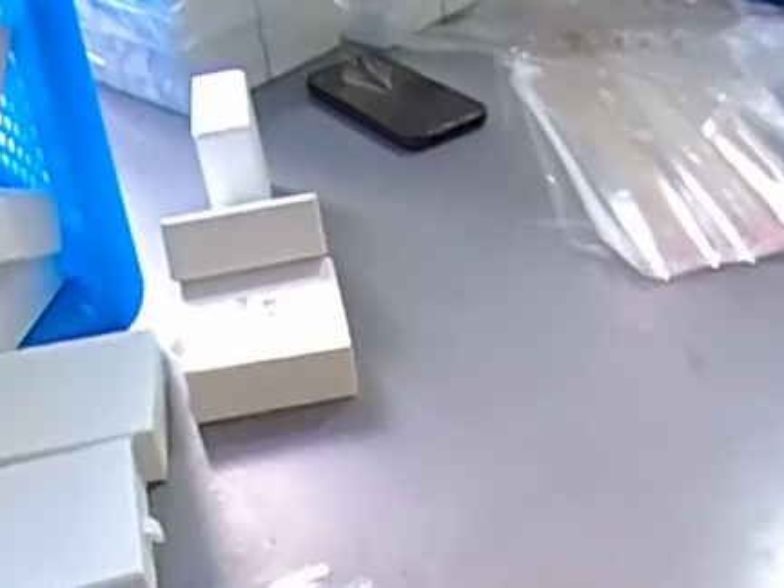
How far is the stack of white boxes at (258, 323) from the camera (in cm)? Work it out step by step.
Opposite edges: (236, 205), (274, 410)
True size ≈ 12.0 cm
Apparent size = √((274 - 236)² + (410 - 205)²) = 208 px
Focal length ≈ 1100 px
Distance from the camera = focal length × true size / apparent size = 1100 × 12.0 / 208 = 63.5 cm
